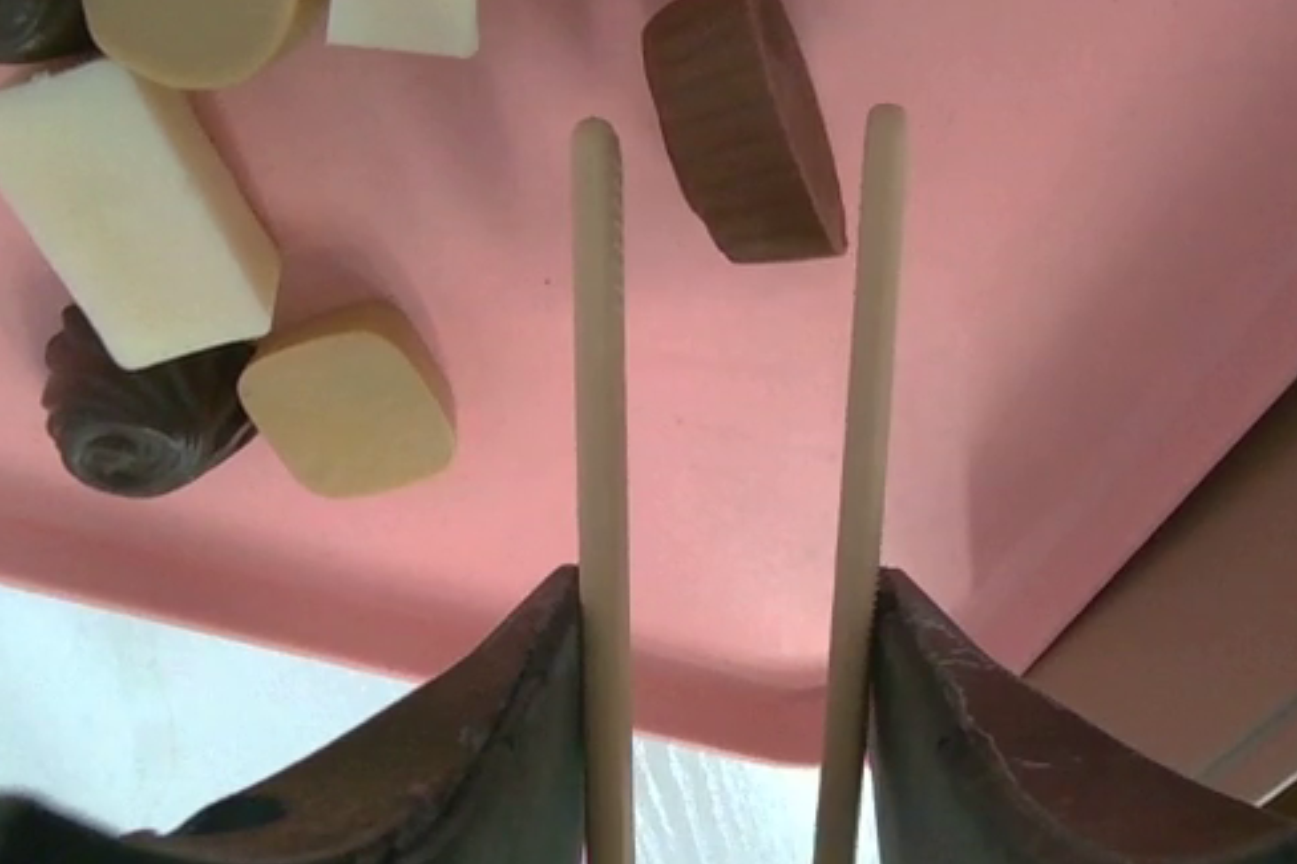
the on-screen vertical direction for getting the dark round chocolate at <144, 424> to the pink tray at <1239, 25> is up
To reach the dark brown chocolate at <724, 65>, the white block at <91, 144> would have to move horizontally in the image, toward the right.
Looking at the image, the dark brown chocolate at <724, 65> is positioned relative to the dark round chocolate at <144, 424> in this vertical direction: up.
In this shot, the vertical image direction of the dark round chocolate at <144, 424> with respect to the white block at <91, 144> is down.
